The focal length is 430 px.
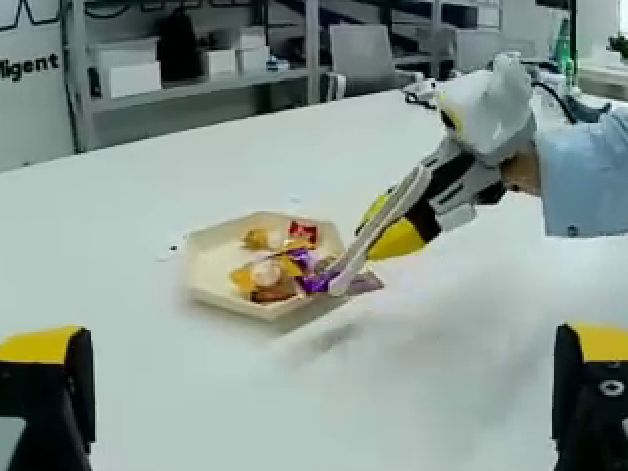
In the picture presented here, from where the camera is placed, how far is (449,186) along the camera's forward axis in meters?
0.356

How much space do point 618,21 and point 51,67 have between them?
6402mm

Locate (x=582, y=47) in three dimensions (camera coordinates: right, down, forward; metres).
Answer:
(3.768, -2.417, 4.619)

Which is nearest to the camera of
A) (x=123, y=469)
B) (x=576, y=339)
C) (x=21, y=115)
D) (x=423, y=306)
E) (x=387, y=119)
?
(x=576, y=339)

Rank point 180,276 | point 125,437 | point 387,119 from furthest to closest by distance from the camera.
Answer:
point 387,119, point 180,276, point 125,437

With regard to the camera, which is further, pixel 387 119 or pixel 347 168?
pixel 387 119

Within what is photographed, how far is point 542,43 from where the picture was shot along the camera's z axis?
4509 millimetres

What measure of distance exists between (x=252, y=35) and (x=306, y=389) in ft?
8.575

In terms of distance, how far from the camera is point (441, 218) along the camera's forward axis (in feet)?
1.126

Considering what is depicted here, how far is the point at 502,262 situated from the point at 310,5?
2.400 metres

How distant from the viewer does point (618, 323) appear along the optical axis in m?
0.389

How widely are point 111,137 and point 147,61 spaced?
60.1cm

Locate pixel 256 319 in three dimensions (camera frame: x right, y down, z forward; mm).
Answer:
(-62, 92, 457)

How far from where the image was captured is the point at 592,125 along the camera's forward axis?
0.333 meters

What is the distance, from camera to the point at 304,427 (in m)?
0.329

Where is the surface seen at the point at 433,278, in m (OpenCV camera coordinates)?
(0.146, 0.057, 0.511)

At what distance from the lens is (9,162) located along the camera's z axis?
6.872ft

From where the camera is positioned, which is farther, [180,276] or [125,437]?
[180,276]

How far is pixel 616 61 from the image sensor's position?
116.93 inches

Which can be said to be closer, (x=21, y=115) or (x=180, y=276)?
(x=180, y=276)

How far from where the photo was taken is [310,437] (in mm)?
320

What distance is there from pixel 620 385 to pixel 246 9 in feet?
10.605

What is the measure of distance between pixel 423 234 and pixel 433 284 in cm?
16.4
